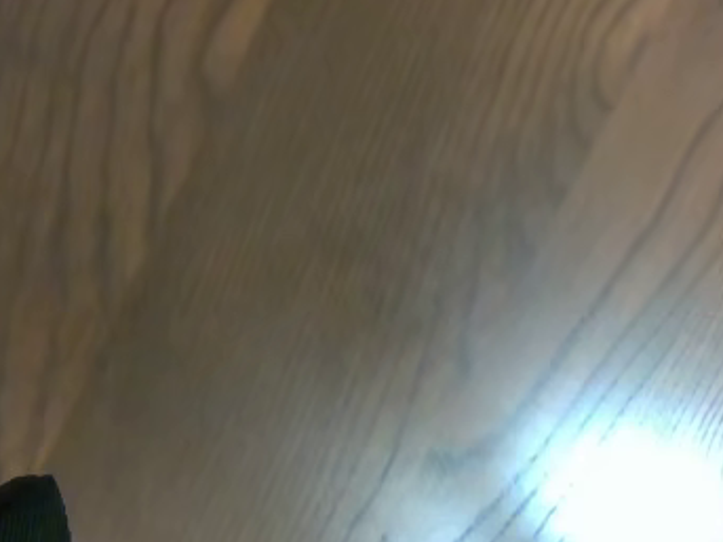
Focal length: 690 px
Prompt: Pixel (83, 127) — depth? A rough figure will do.
Response: Roughly 356mm.

Prompt: does pixel (667, 361) exceed 200mm in distance from the camera
Response: yes

Prompt: How far away does pixel (528, 336) sit from the point where this was shot? A rough figure will do.
Response: Approximately 367mm.

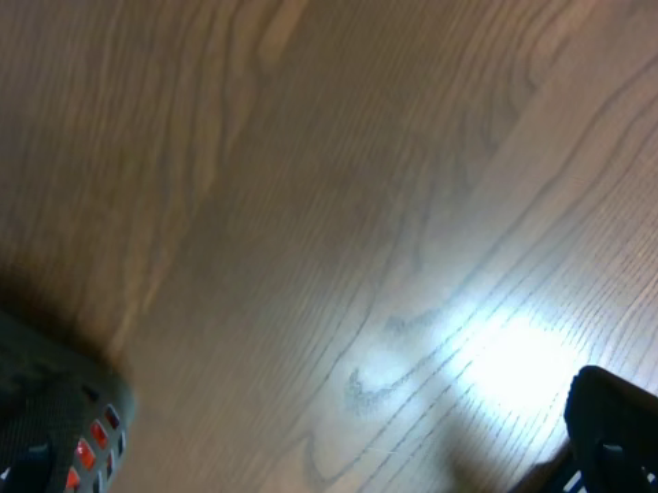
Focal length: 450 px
Prompt: Pixel (436, 145) — depth? A rough figure will do.
Response: Roughly 341mm.

Prompt: does pixel (594, 229) exceed 580mm in distance from the camera
Response: no

Prompt: How far away does pixel (325, 274) sit from the point where this was shot? A rough figure will do.
Response: Approximately 367mm.

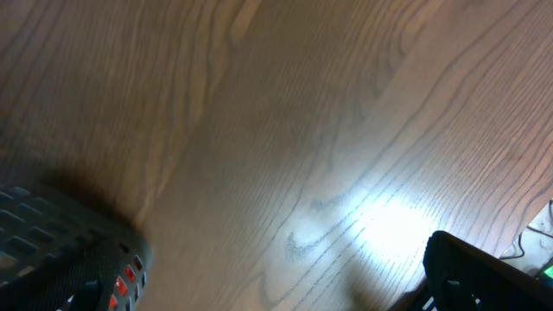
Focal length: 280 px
Prompt: Pixel (229, 130) — depth? A rough figure will do.
Response: Roughly 356mm.

Prompt: does pixel (276, 233) exceed 680mm in distance from the camera
Response: no

Prompt: How far away does pixel (441, 270) sit from the point where this was shot? A rough figure will do.
Response: Approximately 79mm.

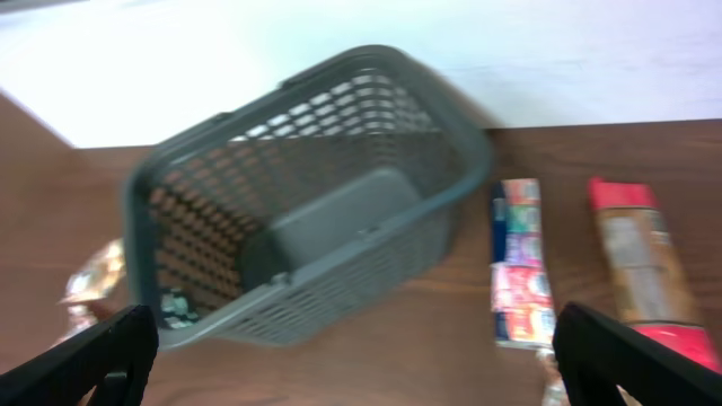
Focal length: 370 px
Prompt: Pixel (447, 106) — depth? A rough figure will do.
Response: Roughly 452mm.

Prompt: does pixel (669, 54) exceed 400mm in distance from the camera
Response: yes

Prompt: How far away does pixel (450, 201) sit from the point where this was shot? A rough figure will do.
Response: Approximately 374mm.

